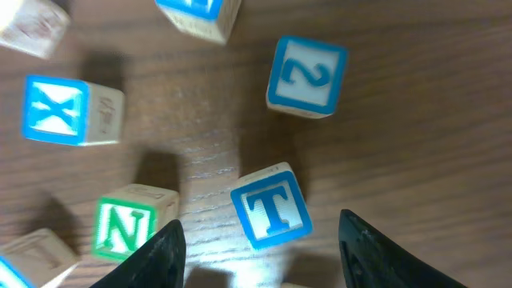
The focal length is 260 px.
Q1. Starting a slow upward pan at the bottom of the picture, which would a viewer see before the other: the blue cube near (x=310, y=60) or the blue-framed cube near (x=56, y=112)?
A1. The blue-framed cube.

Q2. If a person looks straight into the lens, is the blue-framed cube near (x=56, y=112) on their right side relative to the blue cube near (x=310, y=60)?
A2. Yes.

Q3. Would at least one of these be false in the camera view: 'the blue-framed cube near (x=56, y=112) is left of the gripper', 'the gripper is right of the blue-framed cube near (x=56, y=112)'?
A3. No.

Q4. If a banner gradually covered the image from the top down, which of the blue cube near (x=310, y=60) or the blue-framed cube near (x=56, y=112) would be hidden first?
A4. The blue cube.

